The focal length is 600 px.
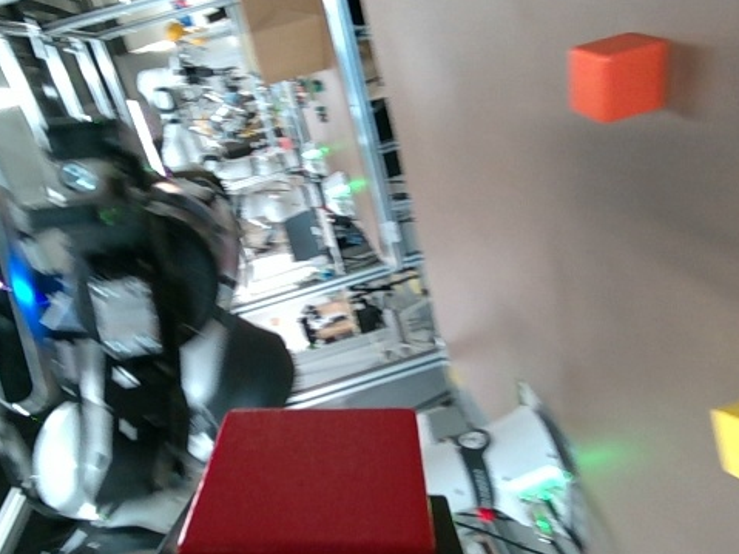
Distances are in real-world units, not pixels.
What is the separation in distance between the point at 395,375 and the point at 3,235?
4.622 ft

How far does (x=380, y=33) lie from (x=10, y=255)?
1169 mm

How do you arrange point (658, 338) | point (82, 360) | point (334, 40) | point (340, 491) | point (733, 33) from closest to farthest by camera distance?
point (340, 491)
point (82, 360)
point (733, 33)
point (658, 338)
point (334, 40)

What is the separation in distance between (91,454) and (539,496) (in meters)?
0.770

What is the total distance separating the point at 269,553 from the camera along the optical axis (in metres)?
0.118

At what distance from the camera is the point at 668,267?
1.678 feet

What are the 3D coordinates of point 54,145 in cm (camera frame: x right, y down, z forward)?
(-15.5, -6.5, 29.5)

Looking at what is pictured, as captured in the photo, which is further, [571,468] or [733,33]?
[571,468]

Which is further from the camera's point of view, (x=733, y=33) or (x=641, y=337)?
(x=641, y=337)

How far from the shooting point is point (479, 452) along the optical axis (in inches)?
36.28

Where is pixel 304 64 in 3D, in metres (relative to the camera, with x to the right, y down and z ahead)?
(-0.250, -0.817, 2.333)

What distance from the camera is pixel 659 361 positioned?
1.857 feet

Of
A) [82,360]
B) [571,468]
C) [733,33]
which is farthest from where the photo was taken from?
[571,468]

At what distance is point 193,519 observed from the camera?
127 mm

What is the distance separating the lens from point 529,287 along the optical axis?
86.0 cm

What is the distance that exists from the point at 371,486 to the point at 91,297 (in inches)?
8.18

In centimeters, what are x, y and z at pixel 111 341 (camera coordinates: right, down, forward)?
(-13.0, 3.3, 29.8)

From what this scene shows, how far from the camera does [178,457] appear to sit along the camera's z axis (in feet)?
1.074

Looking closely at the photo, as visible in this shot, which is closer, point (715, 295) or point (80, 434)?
point (80, 434)

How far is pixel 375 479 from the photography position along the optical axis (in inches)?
5.45

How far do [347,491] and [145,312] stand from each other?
198 mm

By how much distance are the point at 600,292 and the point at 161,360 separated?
1.620 feet

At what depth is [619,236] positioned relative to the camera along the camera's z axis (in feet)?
1.896
